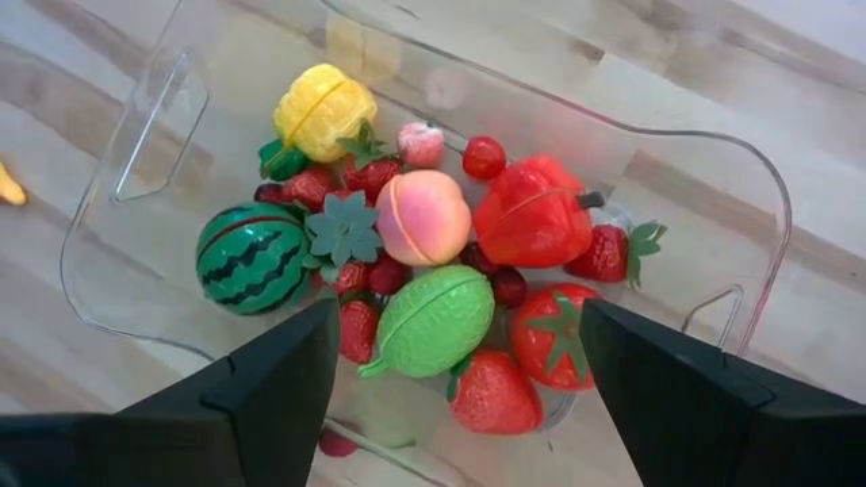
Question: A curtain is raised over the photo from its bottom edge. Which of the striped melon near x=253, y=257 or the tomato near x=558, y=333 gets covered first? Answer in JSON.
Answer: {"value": "the tomato"}

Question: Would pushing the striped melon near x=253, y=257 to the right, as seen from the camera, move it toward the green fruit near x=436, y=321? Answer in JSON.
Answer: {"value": "yes"}

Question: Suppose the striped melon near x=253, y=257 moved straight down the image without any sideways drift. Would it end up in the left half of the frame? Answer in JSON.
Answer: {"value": "yes"}

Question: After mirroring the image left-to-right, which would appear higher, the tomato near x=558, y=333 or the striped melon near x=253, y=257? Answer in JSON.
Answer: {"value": "the striped melon"}

